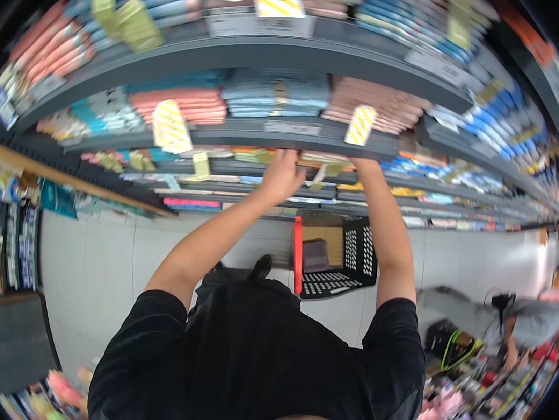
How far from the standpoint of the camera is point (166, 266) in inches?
11.55

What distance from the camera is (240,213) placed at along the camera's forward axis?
395mm

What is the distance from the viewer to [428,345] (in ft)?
5.498

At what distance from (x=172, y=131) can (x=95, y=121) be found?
22.6 cm

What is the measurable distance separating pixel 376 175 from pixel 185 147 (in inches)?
15.27

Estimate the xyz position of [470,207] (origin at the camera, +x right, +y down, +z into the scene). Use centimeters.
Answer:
(122.4, -2.4, 96.7)

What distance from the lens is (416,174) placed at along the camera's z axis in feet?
1.863

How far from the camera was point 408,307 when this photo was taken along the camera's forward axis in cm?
28.1

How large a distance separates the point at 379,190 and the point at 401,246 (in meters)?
0.123

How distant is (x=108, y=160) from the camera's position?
50.3 cm

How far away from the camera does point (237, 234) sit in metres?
0.392

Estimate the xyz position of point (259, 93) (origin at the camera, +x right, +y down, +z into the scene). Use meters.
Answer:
(-0.031, -0.189, 0.311)

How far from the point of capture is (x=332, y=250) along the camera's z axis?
1.512m

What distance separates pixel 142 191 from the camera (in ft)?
3.094

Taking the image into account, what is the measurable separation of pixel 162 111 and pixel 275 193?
264 millimetres

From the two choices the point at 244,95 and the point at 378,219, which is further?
the point at 378,219

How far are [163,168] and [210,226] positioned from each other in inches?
14.33

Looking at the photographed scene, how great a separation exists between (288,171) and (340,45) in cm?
28.4

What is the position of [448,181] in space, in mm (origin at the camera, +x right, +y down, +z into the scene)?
(618, -109, 601)
